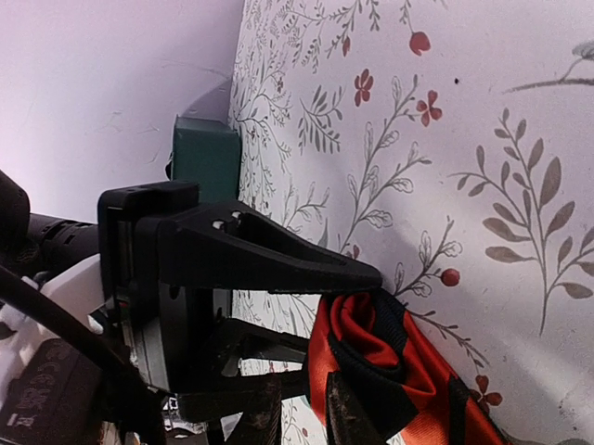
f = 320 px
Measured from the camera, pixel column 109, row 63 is 43.5 cm away.
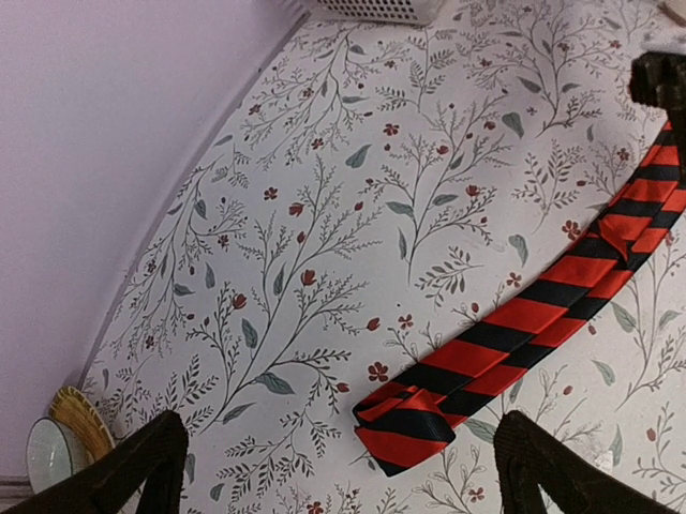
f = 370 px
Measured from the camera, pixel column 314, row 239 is 33.8 cm away.
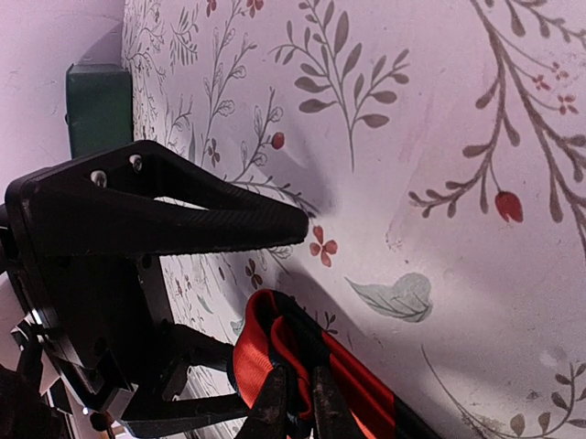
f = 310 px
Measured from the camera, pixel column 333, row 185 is 8.6 cm away.
